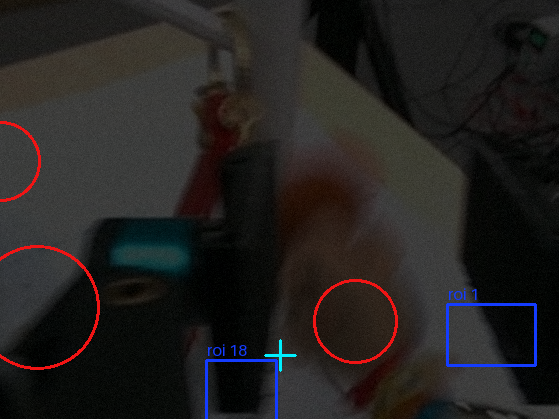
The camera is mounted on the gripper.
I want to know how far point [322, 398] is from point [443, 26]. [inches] 70.6 in
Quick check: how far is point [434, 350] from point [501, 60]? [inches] 64.3 in
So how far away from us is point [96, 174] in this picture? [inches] 15.7 in
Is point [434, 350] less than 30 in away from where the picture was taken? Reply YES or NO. YES
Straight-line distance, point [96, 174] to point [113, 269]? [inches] 13.1 in
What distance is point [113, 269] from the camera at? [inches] 3.2 in
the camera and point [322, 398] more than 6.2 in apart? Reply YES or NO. YES
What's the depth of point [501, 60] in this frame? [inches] 68.9 in
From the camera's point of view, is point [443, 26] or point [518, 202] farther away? point [443, 26]
